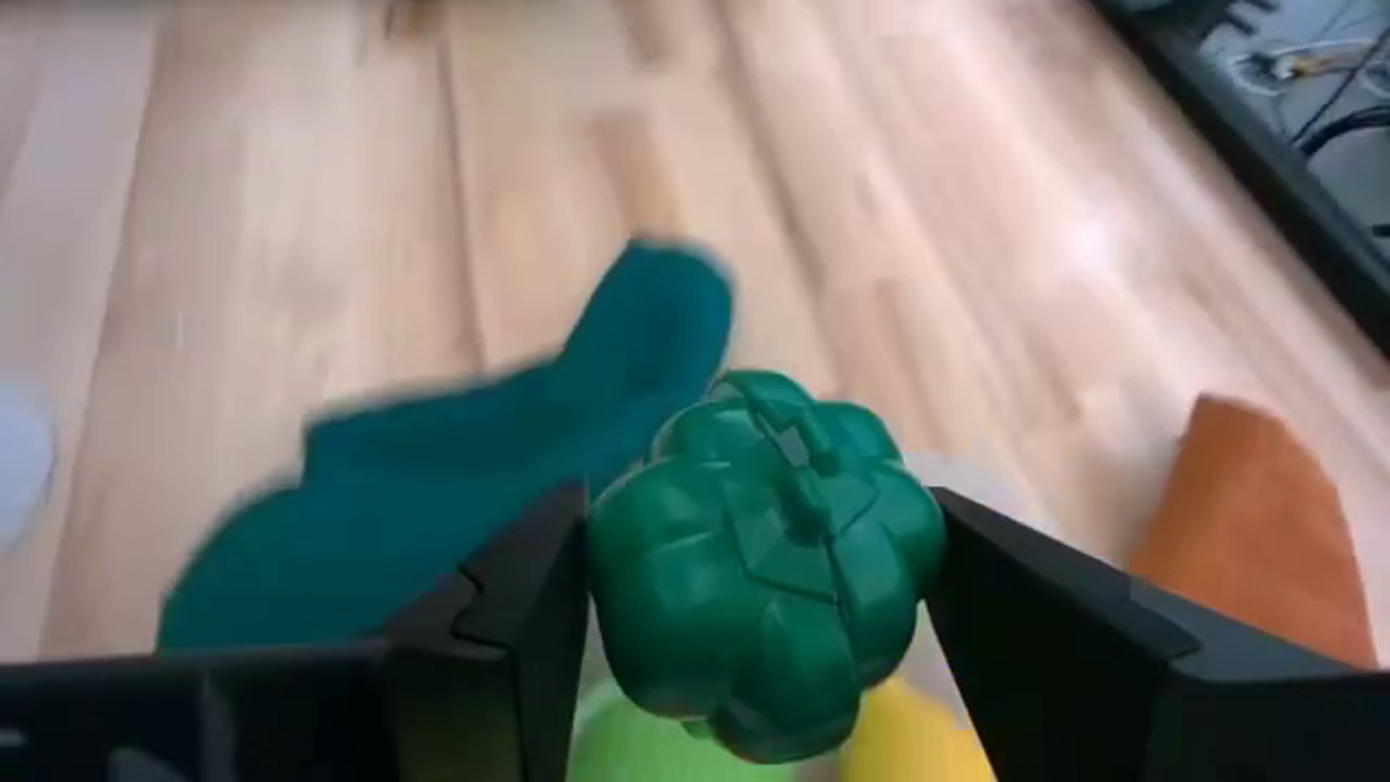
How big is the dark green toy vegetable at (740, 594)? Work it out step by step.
True size ~ 4.5 cm
Edge pixels: (680, 718), (835, 402)
Apparent size = sqrt((835 - 680)**2 + (718 - 402)**2) = 352 px
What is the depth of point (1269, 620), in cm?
23.5
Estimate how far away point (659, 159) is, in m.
0.341
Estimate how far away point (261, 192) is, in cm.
30.9
